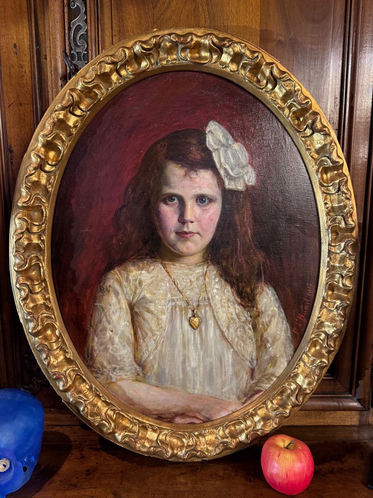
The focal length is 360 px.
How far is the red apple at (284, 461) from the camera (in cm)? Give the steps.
Opposite edges: (287, 435), (287, 494)
True size ~ 12.8 cm
Size in the image = 494 - 435 = 59 px
Distance = focal length * true size / size in the image = 360 * 12.8 / 59 = 78.1 cm
